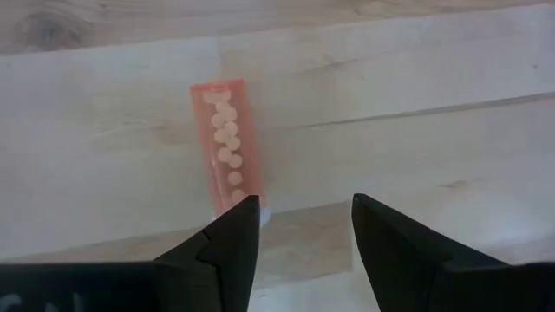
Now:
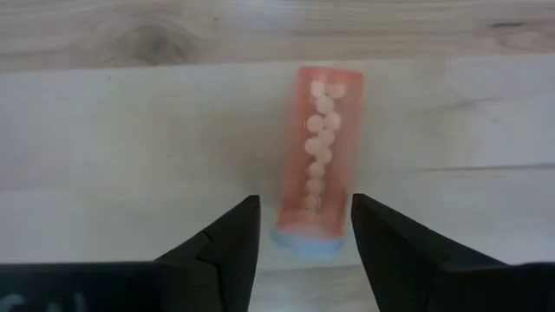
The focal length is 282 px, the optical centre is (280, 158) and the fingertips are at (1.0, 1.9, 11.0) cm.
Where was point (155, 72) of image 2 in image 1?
[55, 56]
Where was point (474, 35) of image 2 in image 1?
[333, 7]
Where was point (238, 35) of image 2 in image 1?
[127, 20]
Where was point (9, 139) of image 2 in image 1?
out of view
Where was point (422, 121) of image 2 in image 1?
[303, 84]
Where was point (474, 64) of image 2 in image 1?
[338, 31]
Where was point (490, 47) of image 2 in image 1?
[348, 16]
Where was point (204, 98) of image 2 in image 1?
[106, 78]
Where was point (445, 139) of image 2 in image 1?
[325, 98]
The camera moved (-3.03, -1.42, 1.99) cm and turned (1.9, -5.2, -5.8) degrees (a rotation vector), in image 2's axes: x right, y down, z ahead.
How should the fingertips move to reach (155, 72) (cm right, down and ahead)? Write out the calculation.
Match in image 1: (55, 56)
Lens distortion: small
Without the rotation = (55, 56) rotated by (-1.9, 5.2, 5.8) degrees = (106, 53)
Disparity in x = 106 − 155 = -49 px
Pixels from centre = 106 − 280 = -174 px
Depth = (focal length × move right − pixels from centre × move ahead) / disparity = (282 × (-3.03) − (-174) × 1.99) / (-49) = (-854.46 − (-346.26)) / (-49) = -508.2 / (-49) = 10.4 cm
Right of the camera = (x − centre x) × depth / focal length = (155 − 280) × 10.4 / 282 = -4.6 cm
Down from the camera = (y − centre y) × depth / focal length = (72 − 158) × 10.4 / 282 = -3.2 cm
Offset = (right, down, depth) − fingertips = (-4.6, -3.2, 10.4) − (1.0, 1.9, 11.0) = (-5.6, -5.1, -0.6) cm
If I closed now, would that point be between the fingertips? no
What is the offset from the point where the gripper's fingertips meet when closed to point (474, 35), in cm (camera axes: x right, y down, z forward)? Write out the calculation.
Match in image 1: (333, 7)
Lens distortion: small
Without the rotation = (333, 7) rotated by (-1.9, 5.2, 5.8) degrees = (374, 23)
Disparity in x = 374 − 474 = -100 px
Pixels from centre = 374 − 280 = 94 px
Depth = (focal length × move right − pixels from centre × move ahead) / disparity = (282 × (-3.03) − 94 × 1.99) / (-100) = (-854.46 − 187.06) / (-100) = -1041.52 / (-100) = 10.4 cm
Right of the camera ≈ 7.3 cm
Down from the camera ≈ -4.6 cm
Offset = (right, down, depth) − fingertips = (7.3, -4.6, 10.4) − (1.0, 1.9, 11.0) = (6.3, -6.5, -0.6) cm
If I closed now, would that point be between the fingertips? no
